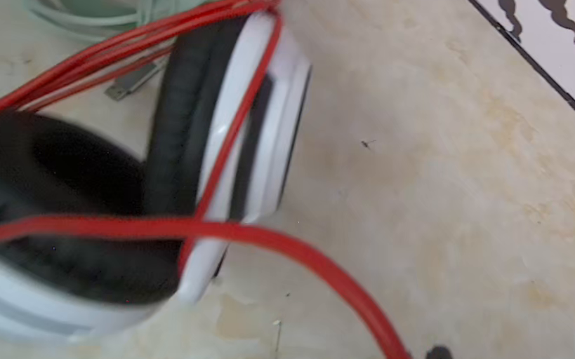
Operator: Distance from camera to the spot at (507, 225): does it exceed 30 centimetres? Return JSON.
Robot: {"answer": true}
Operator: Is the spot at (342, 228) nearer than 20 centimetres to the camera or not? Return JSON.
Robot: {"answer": false}
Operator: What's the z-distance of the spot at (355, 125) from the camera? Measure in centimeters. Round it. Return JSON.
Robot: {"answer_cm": 50}
